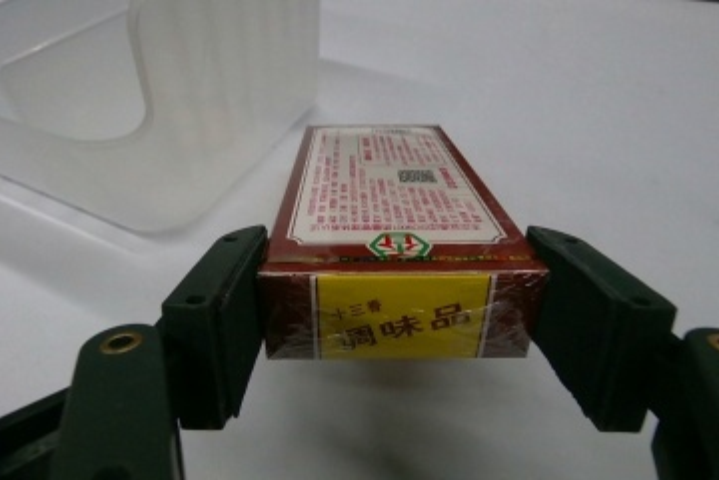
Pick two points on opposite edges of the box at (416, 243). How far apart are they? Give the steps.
True size ≈ 5.2 cm
Endpoints: (270, 243), (526, 243)
Size in pixels = 526 − 270 = 256 px
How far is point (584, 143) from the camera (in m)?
0.217
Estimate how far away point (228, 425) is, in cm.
12.5
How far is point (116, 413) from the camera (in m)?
0.051
